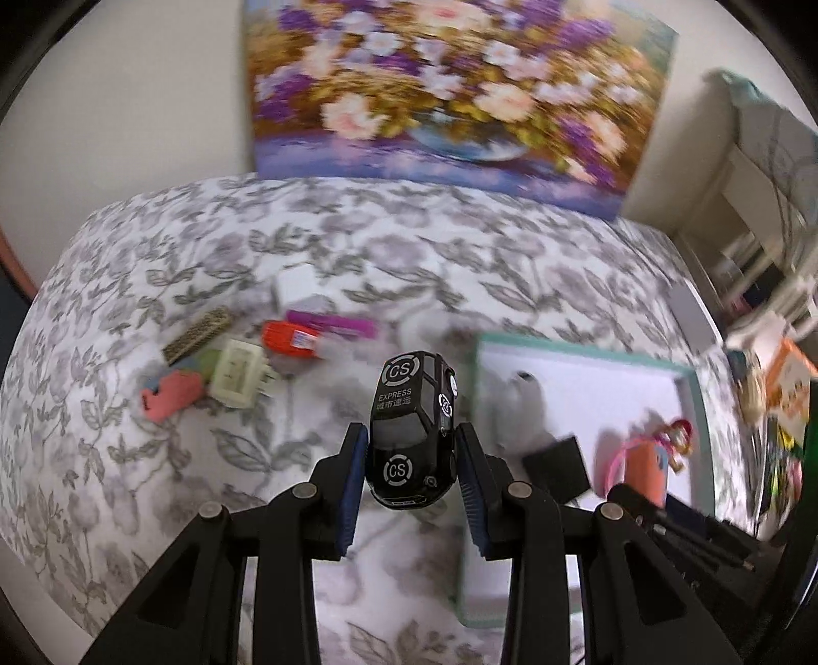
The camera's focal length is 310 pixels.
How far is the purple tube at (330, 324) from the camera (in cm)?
27.7
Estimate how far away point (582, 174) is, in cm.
36.7
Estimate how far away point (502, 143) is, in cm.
35.1
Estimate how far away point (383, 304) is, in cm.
29.7
